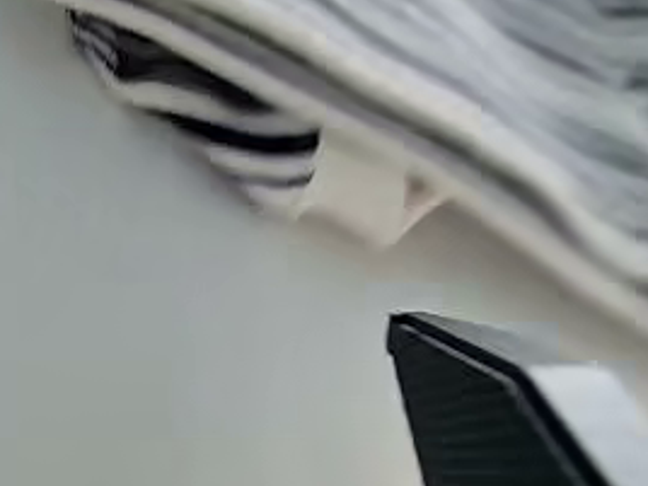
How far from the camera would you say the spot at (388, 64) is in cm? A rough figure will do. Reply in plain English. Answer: Its depth is about 14 cm.
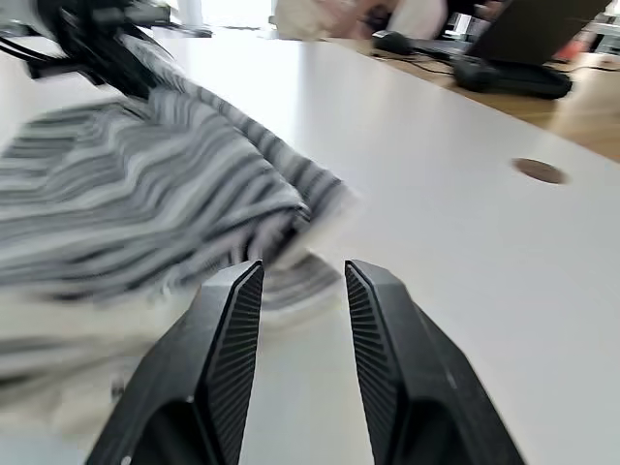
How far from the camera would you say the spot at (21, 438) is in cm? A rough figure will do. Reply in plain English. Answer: Its depth is about 9 cm.
